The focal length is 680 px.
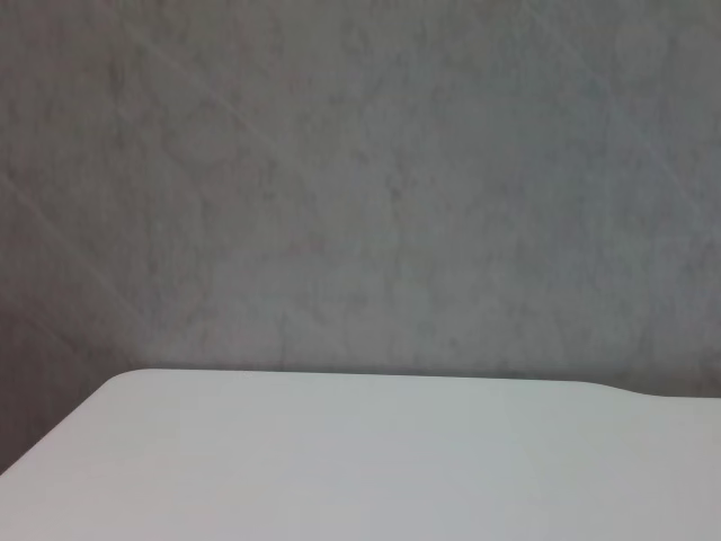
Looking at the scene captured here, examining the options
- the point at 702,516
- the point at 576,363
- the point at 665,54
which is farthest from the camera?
the point at 576,363

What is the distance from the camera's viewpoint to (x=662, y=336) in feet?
1.777

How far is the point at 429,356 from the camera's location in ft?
1.847

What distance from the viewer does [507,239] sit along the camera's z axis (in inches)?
20.86

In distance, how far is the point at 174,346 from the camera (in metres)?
0.580

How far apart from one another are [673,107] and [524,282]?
0.163m

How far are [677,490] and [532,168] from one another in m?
0.239

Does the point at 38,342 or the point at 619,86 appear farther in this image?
the point at 38,342

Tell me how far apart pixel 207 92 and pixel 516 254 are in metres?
0.265

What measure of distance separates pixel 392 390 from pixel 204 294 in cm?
17.2

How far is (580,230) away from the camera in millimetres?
523

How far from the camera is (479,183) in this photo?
52.0 centimetres

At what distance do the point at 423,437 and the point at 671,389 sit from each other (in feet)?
0.750

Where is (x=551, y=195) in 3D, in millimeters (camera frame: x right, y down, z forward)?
(149, -59, 518)

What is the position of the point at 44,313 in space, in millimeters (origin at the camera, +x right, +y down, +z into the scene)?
(-259, 34, 582)

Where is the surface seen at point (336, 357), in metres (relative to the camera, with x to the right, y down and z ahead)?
(-0.014, 0.070, 0.570)

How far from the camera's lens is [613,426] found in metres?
0.478

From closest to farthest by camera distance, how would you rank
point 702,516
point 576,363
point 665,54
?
point 702,516 → point 665,54 → point 576,363

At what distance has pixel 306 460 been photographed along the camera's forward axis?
430 millimetres

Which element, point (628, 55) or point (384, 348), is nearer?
point (628, 55)

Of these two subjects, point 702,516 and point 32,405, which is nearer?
point 702,516

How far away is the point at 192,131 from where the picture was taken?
20.79 inches

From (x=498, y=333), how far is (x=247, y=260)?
21.0cm
